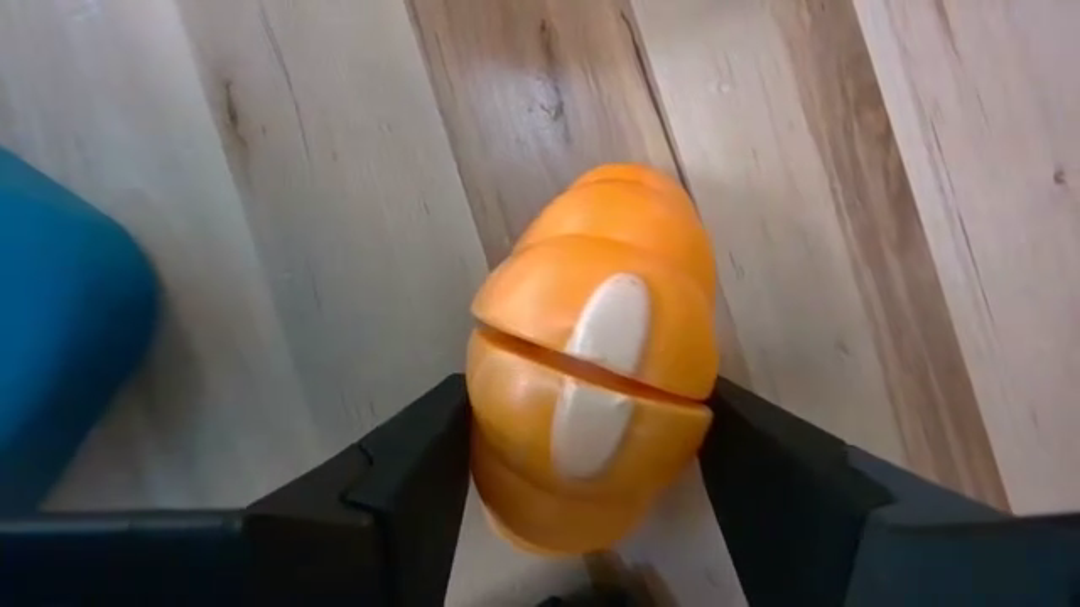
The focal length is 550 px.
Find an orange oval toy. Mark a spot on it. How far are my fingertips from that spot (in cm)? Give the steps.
Where the fingertips would meet: at (594, 403), depth: about 11.0 cm
Orange oval toy: at (594, 356), depth: about 7.5 cm
Forward = object depth - fingertip depth = 7.5 - 11.0 = -3.5 cm
Right of the fingertips: about -0.3 cm
Down from the fingertips: about -1.2 cm
Total distance = sqrt(forward^2 + right^2 + down^2) = sqrt((-3.5)^2 + (-0.3)^2 + (-1.2)^2) = 3.7 cm
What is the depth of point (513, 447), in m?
0.08
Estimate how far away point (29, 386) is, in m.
0.08
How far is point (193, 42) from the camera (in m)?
0.11
